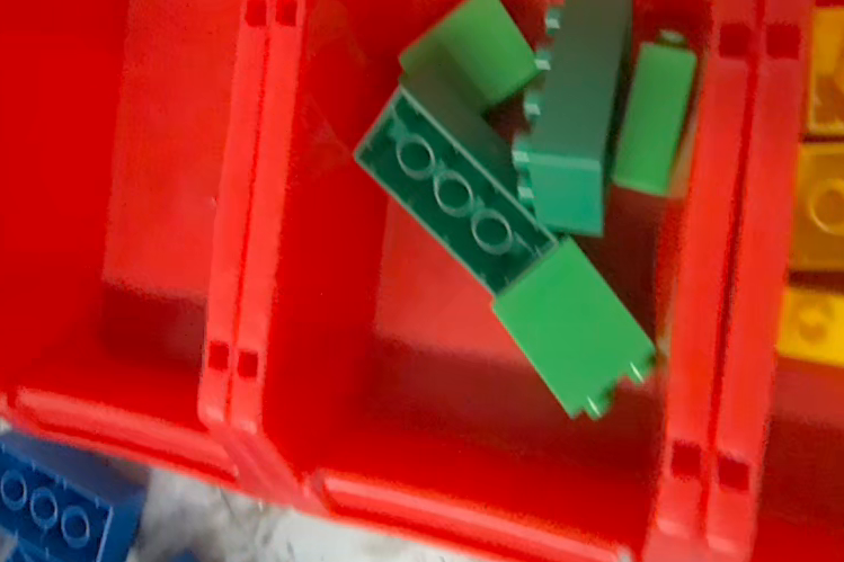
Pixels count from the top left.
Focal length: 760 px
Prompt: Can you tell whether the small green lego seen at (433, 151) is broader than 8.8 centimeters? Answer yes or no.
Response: No

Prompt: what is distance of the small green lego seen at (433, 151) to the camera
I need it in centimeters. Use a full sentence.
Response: The small green lego seen at (433, 151) is at a depth of 22.9 centimeters.

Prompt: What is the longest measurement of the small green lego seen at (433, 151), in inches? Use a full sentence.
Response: The estimated length of the small green lego seen at (433, 151) is 2.5 inches.

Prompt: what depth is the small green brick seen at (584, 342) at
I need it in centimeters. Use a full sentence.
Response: From the viewpoint of this photo, the small green brick seen at (584, 342) is 21.9 centimeters away.

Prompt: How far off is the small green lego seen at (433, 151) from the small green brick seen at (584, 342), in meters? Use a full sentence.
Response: A straight line from the small green brick seen at (584, 342) to the small green lego seen at (433, 151) would be 0.069 meters long.

